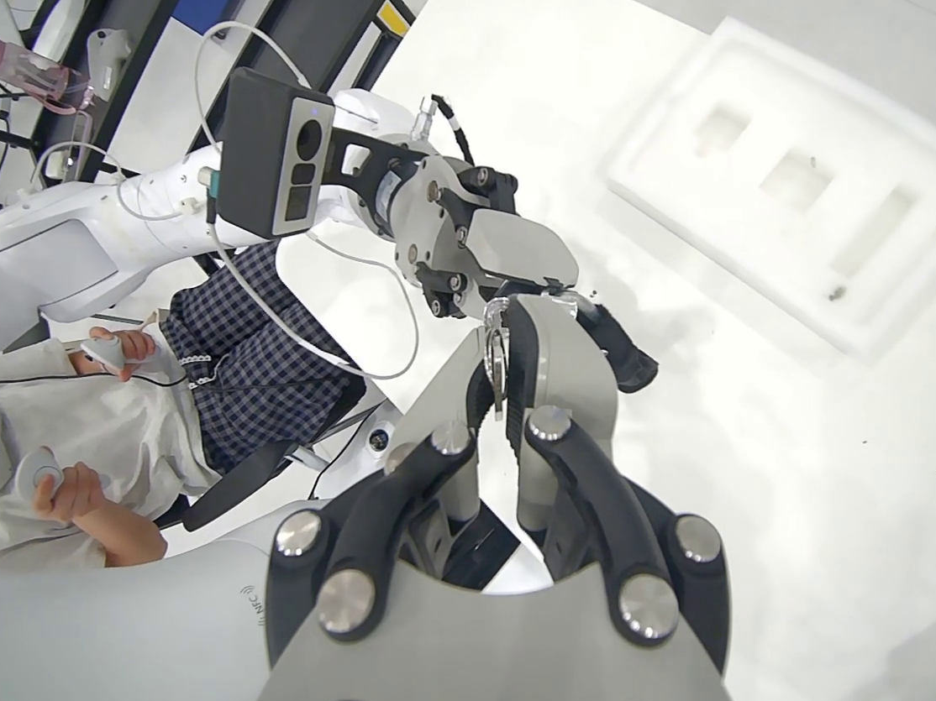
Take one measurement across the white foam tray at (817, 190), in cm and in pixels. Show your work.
Physical size ≈ 21.3 cm
Edges: (735, 274), (866, 86)
Size in pixels = √((866 − 735)² + (274 − 86)²) = 229 px
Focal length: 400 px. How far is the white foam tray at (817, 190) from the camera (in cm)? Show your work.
Depth = focal length × physical size / size in pixels = 400 × 21.3 / 229 = 37.2 cm
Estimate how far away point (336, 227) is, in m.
0.618
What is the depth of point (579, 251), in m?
0.487
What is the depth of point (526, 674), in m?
0.052
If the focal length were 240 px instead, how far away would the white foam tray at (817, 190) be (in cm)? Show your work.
Depth = focal length × physical size / size in pixels = 240 × 21.3 / 229 = 22.3 cm
